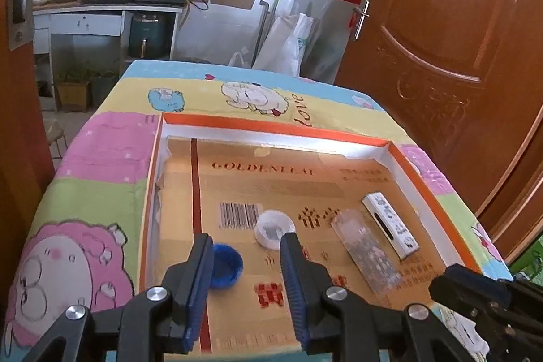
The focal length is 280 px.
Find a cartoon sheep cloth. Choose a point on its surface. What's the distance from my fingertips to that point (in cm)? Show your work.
Where the fingertips would meet: at (248, 242), depth ≈ 13.1 cm
Cartoon sheep cloth: at (247, 96), depth ≈ 42.2 cm
Ahead = object depth − fingertip depth = 42.2 − 13.1 = 29.1 cm
Right of the fingertips ≈ -0.2 cm
Down from the fingertips ≈ -15.1 cm
Distance = √(ahead² + right² + down²) = √(29.1² + (-0.2)² + (-15.1)²) = 32.8 cm
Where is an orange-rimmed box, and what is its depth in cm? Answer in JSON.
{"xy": [210, 163], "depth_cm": 26.9}
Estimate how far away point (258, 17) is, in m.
1.867
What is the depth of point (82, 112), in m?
1.597
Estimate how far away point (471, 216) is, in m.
0.314
